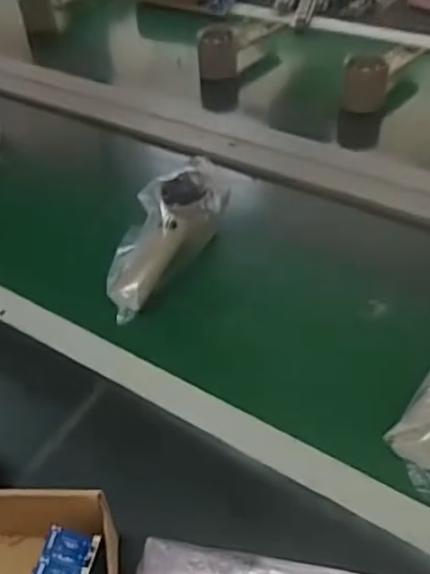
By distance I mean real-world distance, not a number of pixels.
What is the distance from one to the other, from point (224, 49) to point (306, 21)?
20.4 cm

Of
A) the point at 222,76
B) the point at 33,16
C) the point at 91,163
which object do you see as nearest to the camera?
the point at 91,163

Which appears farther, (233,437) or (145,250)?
(145,250)

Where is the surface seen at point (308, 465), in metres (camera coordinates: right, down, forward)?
(0.069, 0.134, 0.473)

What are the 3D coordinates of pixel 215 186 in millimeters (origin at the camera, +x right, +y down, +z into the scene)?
(0, -97, 653)

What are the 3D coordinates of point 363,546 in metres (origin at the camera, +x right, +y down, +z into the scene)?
(0.098, 0.172, 0.415)

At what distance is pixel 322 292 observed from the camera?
0.599 metres

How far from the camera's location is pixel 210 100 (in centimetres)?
102.6

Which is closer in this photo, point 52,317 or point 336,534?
point 336,534

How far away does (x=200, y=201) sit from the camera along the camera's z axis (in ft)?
2.132

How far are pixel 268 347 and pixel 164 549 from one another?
219 mm

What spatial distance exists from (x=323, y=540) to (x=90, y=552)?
0.156 m

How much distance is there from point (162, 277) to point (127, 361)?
108mm

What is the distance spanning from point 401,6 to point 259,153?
0.531 m

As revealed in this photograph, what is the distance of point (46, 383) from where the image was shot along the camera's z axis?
1.765ft

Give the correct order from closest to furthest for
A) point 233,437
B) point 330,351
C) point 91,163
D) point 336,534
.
1. point 336,534
2. point 233,437
3. point 330,351
4. point 91,163

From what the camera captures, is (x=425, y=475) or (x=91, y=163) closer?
(x=425, y=475)

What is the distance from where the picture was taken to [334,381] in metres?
0.567

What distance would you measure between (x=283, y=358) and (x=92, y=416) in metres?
0.177

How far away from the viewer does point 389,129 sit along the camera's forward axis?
1234 millimetres

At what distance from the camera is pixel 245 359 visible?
570 millimetres

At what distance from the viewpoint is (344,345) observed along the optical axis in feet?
1.881

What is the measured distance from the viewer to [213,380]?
1.825ft
